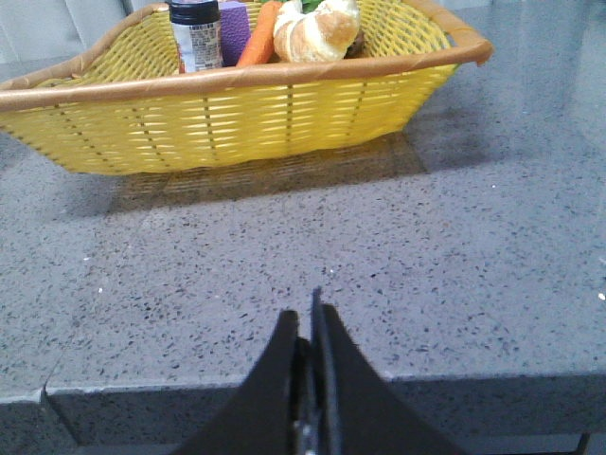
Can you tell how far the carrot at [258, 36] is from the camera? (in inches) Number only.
19.6

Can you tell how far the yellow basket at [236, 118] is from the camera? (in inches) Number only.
10.3

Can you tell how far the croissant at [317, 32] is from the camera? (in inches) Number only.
17.2

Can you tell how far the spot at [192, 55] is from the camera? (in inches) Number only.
18.0

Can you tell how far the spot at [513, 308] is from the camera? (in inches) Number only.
7.6

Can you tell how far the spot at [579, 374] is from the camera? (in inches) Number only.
6.6

